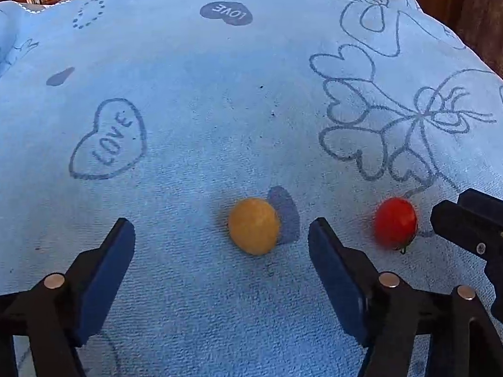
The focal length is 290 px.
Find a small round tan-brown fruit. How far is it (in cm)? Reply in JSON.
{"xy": [252, 221], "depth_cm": 13.4}
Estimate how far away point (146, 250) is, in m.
0.14
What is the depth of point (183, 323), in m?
0.12
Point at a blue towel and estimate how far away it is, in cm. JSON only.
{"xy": [161, 99], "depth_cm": 22.7}
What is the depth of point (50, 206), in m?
0.16
